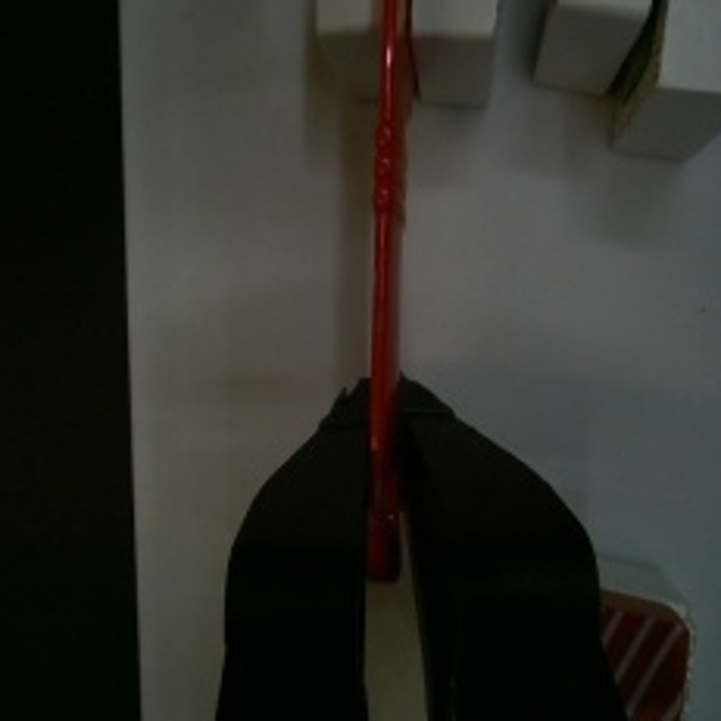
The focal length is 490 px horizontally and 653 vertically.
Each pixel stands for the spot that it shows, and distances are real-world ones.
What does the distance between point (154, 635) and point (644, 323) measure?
0.19 m

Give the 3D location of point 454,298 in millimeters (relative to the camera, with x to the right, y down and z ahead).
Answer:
(31, -15, 163)

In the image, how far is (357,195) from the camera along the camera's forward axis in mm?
168

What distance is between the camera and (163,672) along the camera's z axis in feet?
0.60

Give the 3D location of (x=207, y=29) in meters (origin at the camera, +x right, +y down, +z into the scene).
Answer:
(-0.057, -0.092, 0.180)

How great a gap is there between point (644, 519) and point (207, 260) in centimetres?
16.0

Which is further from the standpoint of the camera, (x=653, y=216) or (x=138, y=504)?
(x=138, y=504)

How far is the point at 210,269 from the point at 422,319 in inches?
3.10

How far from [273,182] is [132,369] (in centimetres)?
7.6

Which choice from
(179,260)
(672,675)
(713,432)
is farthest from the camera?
(179,260)

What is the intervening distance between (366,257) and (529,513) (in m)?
0.10

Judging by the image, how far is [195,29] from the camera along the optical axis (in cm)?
18.1

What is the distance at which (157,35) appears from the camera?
18.4cm

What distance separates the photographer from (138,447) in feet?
0.61

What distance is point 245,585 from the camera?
0.07 metres

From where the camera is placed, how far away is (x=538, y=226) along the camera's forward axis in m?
0.16

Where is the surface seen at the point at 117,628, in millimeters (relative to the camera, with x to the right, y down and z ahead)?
(-94, 78, 186)

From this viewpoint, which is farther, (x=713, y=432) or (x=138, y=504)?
(x=138, y=504)

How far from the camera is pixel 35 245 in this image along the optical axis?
0.636 feet

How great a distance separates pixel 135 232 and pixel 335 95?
8.5 cm

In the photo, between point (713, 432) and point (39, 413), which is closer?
point (713, 432)

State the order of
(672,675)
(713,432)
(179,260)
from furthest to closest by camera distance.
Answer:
(179,260)
(713,432)
(672,675)

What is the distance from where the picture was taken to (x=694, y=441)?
0.491 feet
